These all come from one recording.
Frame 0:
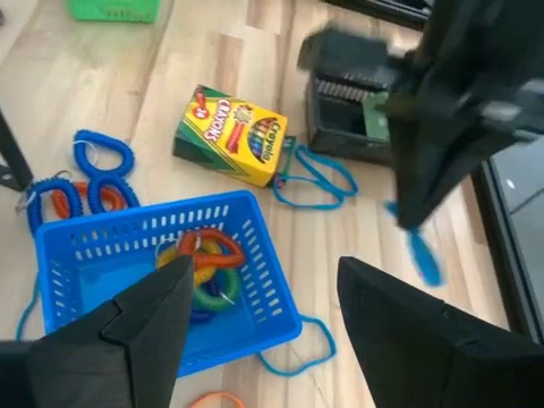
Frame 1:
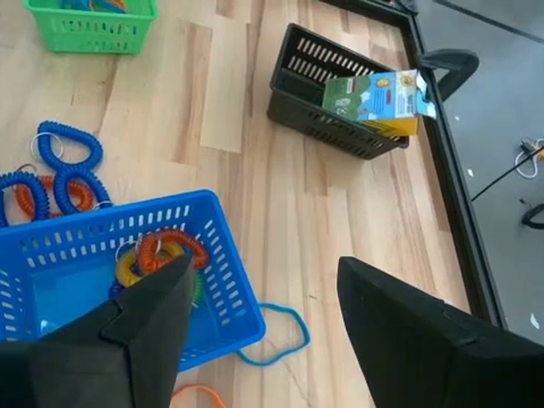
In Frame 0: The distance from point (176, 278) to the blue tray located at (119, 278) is 216 millimetres.
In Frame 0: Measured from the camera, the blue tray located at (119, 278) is 275 millimetres away.
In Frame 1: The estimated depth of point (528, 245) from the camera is 1816 millimetres.
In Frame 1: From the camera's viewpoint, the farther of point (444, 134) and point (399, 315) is point (444, 134).
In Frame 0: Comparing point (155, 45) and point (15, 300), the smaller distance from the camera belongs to point (15, 300).
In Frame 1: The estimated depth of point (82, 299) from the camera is 257 millimetres.
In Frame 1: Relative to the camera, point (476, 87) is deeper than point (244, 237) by 1979 millimetres.
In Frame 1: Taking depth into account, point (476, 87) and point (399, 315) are 2633 millimetres apart.
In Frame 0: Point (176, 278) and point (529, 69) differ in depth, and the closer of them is point (176, 278).
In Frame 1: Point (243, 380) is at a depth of 277 millimetres.
